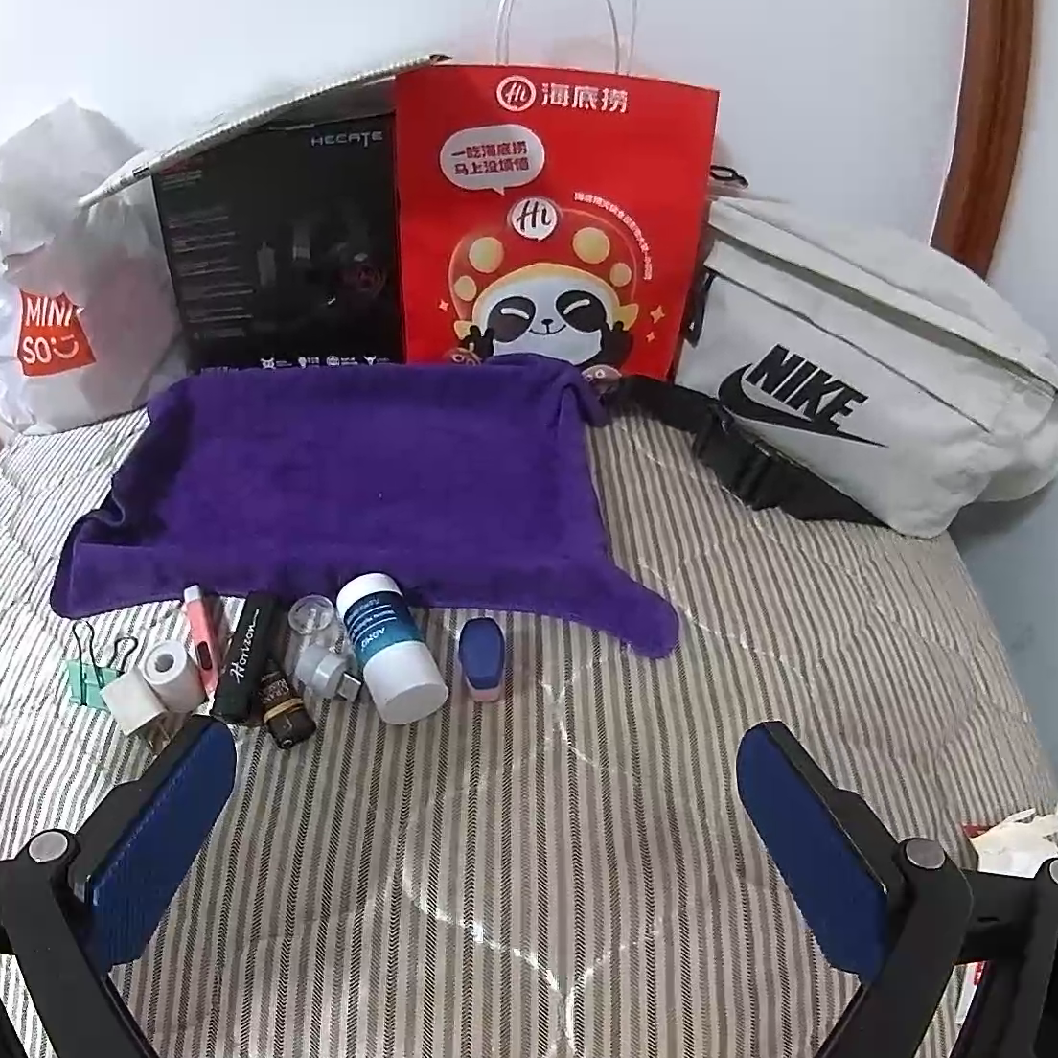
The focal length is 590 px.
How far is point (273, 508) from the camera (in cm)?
38.6
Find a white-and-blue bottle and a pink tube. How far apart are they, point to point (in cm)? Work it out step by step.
White-and-blue bottle: at (392, 649), depth ≈ 27.9 cm
Pink tube: at (200, 634), depth ≈ 30.5 cm
Gap across the image ≈ 11.7 cm
Depth gap = 30.5 - 27.9 = 2.6 cm
Total distance = √(gap across the image² + depth gap²) = √(11.7² + 2.6²) = 12.0 cm
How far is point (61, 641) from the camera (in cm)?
31.1
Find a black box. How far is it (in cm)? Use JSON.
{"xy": [285, 256], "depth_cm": 41.9}
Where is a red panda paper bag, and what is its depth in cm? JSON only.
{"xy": [553, 227], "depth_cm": 38.7}
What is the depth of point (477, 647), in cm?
28.1
